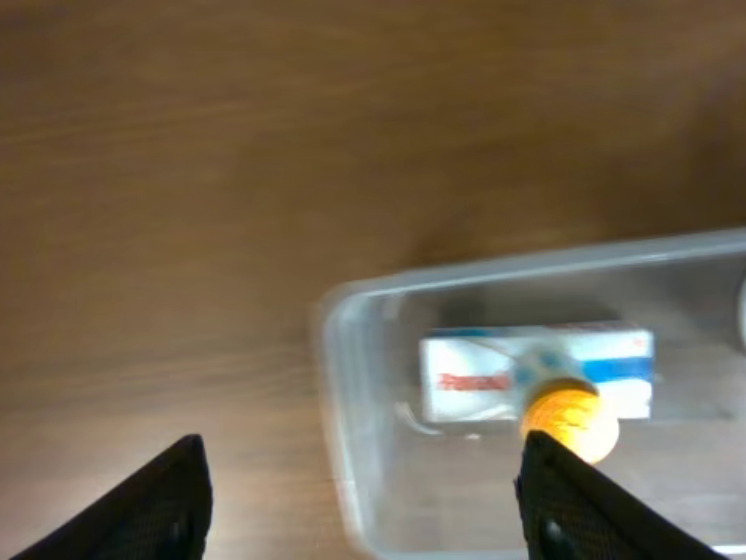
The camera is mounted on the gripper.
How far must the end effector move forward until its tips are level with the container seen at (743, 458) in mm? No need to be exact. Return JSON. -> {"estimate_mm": 149}
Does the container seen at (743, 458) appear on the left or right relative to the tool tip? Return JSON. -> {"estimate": "right"}
